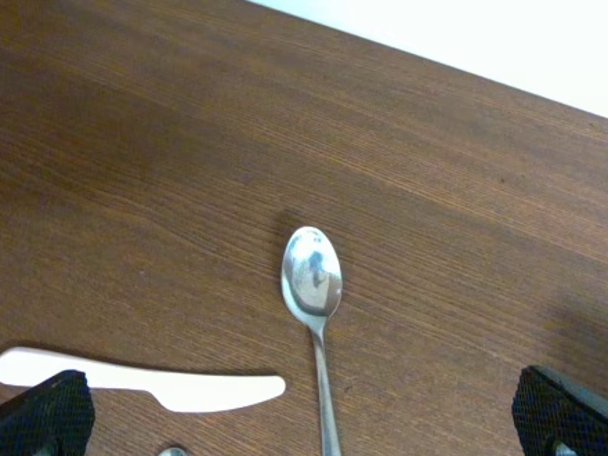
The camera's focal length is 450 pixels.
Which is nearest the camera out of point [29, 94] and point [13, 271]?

Point [13, 271].

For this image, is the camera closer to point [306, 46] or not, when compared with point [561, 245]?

No.

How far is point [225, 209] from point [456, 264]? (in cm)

Roughly 17.4cm.

